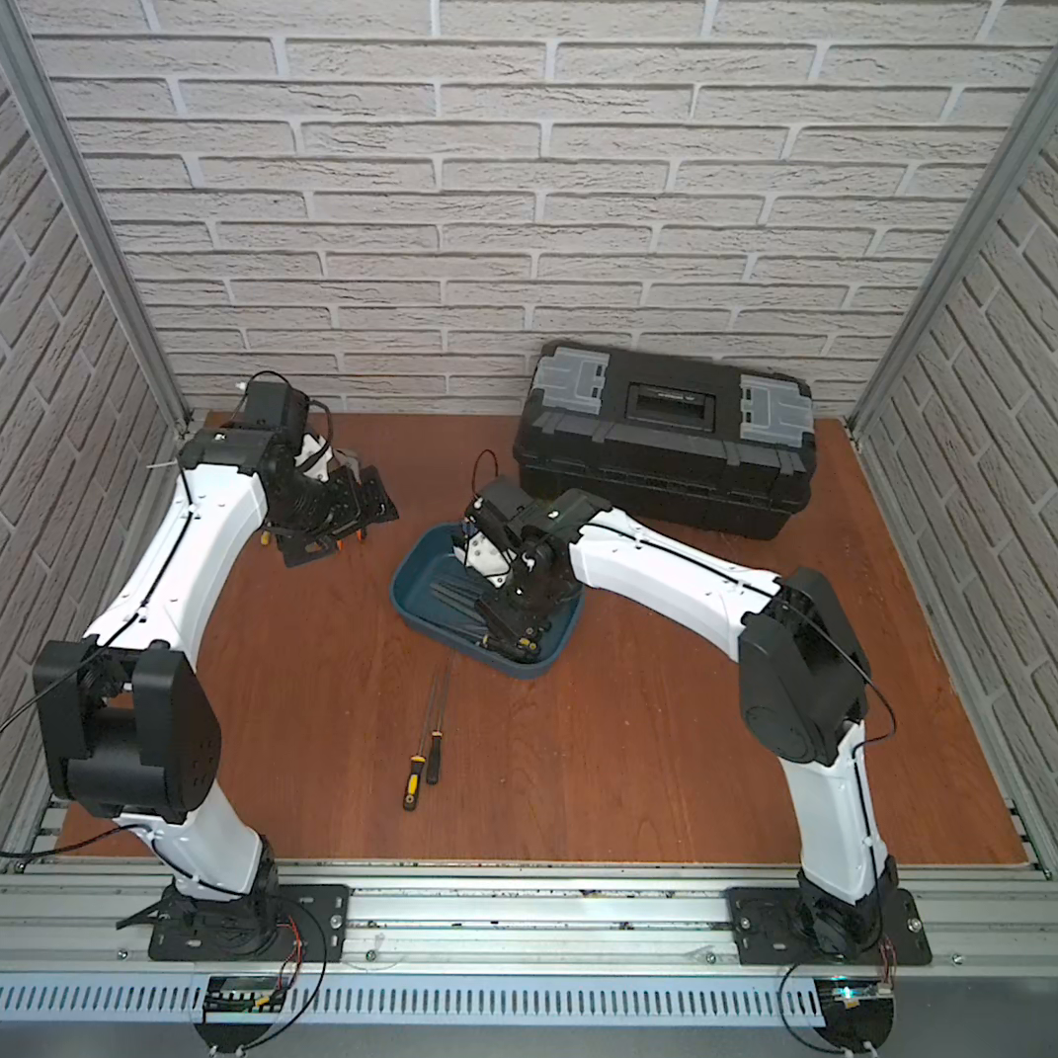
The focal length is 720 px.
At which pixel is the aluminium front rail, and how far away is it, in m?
(464, 947), 0.745 m
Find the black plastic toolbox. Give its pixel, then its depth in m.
(681, 443), 0.972 m
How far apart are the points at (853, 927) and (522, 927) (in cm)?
32.6
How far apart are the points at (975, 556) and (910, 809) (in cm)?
36.7
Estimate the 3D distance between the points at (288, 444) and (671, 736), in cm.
58.2
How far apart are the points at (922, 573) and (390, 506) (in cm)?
84.8
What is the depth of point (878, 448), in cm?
124.4
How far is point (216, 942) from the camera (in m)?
0.693
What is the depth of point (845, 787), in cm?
58.0
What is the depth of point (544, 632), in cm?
96.8
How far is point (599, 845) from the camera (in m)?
0.811
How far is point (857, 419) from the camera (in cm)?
124.5
